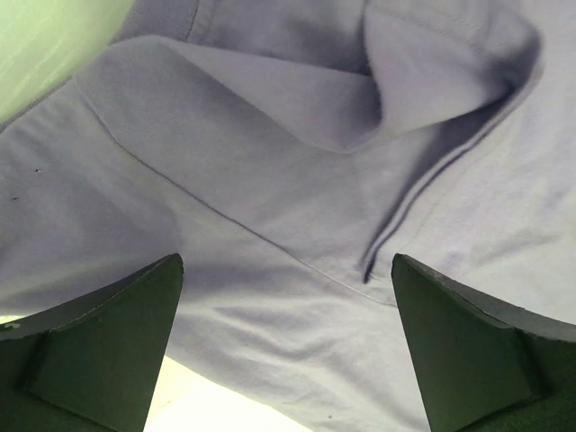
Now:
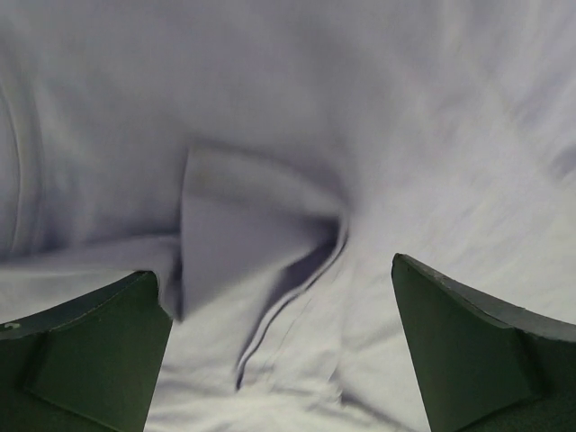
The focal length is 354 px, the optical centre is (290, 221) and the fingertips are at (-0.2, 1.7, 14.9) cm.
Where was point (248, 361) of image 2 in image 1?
[381, 249]
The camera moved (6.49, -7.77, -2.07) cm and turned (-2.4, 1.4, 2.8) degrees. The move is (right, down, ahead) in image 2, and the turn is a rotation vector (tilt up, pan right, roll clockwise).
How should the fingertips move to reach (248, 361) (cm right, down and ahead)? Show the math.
Same point in image 1: (381, 249)
Lens distortion: small
Without the rotation = (381, 249) rotated by (2.4, -1.4, -2.8) degrees = (373, 230)
Shift in y = 230 - 361 = -131 px
Pixels from centre = 230 - 221 = 9 px
Depth = (focal length * move down - pixels from centre * move ahead) / shift = (354 * (-7.77) - 9 * (-2.07)) / (-131) = (-2750.58 - (-18.63)) / (-131) = -2731.95 / (-131) = 20.9 cm
Right of the camera = (x - centre x) * depth / focal length = (248 - 290) * 20.9 / 354 = -2.5 cm
Down from the camera = (y - centre y) * depth / focal length = (361 - 221) * 20.9 / 354 = 8.3 cm
Offset = (right, down, depth) - fingertips = (-2.5, 8.3, 20.9) - (-0.2, 1.7, 14.9) = (-2.3, 6.6, 6.0) cm
Between the fingers? no
